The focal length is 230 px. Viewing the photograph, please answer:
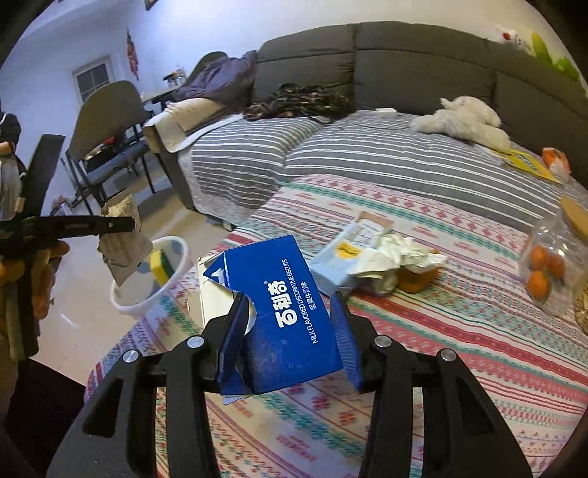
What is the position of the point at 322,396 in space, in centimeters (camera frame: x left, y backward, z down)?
(-2.9, -16.7, 13.6)

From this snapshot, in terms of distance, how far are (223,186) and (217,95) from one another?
0.523 m

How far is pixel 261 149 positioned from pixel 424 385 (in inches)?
22.76

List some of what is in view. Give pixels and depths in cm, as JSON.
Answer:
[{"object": "pale blue carton", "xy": [346, 257], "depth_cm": 23.9}, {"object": "white plush toy", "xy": [463, 118], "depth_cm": 36.0}, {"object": "blue biscuit box", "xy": [283, 309], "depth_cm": 10.4}, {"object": "striped cover", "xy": [368, 154], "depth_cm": 40.7}, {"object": "patterned tablecloth", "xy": [441, 331], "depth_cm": 18.5}, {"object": "wrapper", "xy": [125, 250], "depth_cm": 21.9}]

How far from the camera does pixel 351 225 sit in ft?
0.899

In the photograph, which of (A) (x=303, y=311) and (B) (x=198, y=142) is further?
(B) (x=198, y=142)

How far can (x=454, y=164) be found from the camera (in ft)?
1.042

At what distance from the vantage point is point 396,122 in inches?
21.94

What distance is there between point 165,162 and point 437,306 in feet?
3.691

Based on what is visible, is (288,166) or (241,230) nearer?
(241,230)

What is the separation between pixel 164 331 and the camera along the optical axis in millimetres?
238

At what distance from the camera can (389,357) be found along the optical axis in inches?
2.52

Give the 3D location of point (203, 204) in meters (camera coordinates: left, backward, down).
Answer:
(0.358, -0.881, -0.160)

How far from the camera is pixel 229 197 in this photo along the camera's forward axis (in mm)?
728

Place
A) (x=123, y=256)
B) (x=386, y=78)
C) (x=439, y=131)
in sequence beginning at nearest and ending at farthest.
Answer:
(x=123, y=256) < (x=439, y=131) < (x=386, y=78)

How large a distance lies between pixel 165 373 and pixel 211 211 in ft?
2.850

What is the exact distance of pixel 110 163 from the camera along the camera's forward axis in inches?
32.48

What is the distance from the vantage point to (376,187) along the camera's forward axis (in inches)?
14.76
